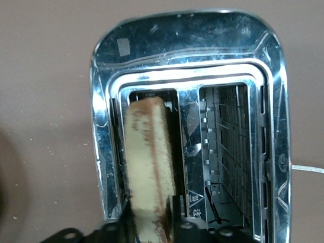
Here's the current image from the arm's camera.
The z-distance from the camera to the toast at pixel (x=150, y=165) is 149 mm.
From where the picture was taken, the surface at (x=101, y=62) is about 170 mm away.
Of the surface at (x=206, y=32) and the surface at (x=51, y=102), the more distant from the viewpoint is the surface at (x=51, y=102).
From the viewpoint of this photo, the surface at (x=165, y=94) is 179 mm away.
Of the surface at (x=111, y=14) and the surface at (x=150, y=219), the shallower in depth is the surface at (x=150, y=219).
